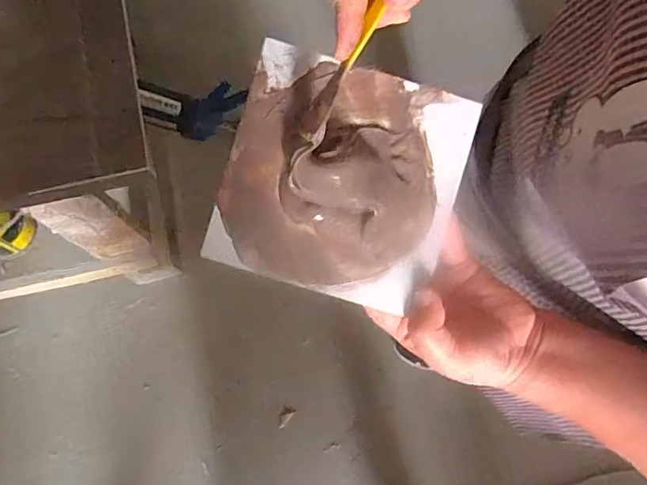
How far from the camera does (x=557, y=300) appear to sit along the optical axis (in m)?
0.424

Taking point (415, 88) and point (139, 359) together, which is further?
point (139, 359)

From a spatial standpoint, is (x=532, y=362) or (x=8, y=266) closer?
(x=532, y=362)

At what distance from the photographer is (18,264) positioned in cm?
128.4

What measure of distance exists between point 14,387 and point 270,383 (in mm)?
606

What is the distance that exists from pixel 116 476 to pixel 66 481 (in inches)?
4.49

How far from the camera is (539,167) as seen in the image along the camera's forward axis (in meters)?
0.301

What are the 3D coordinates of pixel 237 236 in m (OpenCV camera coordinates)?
(-0.056, -0.004, 0.335)

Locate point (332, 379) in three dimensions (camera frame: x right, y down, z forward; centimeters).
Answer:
(2.4, 34.2, 127.4)

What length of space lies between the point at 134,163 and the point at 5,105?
0.138 m

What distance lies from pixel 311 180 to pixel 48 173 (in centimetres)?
33.0

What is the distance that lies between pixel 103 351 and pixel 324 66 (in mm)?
1095

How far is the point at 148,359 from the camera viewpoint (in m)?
1.231

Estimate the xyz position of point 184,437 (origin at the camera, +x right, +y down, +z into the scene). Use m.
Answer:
(-0.320, 0.448, 1.175)

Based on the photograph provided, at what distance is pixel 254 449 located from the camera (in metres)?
1.178

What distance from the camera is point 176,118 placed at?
1157 mm

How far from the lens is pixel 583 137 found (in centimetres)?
26.3

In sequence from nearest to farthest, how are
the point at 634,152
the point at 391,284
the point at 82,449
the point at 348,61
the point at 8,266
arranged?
the point at 634,152
the point at 348,61
the point at 391,284
the point at 82,449
the point at 8,266

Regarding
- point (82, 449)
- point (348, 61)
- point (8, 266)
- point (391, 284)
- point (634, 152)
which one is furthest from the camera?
point (8, 266)

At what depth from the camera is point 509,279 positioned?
1.510 ft

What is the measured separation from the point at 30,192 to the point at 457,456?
3.399ft

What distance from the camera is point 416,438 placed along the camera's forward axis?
119.3 centimetres

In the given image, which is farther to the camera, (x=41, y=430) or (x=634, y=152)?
(x=41, y=430)
